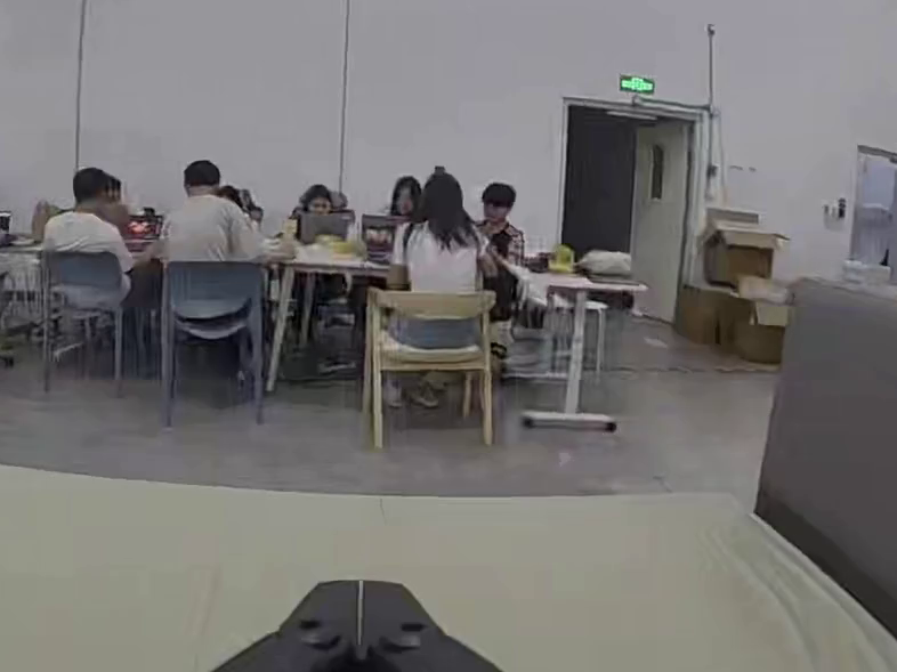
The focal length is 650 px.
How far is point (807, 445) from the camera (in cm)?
108.4
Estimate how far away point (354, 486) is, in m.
2.486
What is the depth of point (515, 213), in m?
5.952
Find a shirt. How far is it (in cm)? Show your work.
Location: (209, 231)
Opposite edges: (166, 227), (256, 227)
Size in pixels = 256 - 166 = 90 px
True size ≈ 44.6 cm
Distance = focal length · true size / size in pixels = 650 · 44.6 / 90 = 322.1 cm
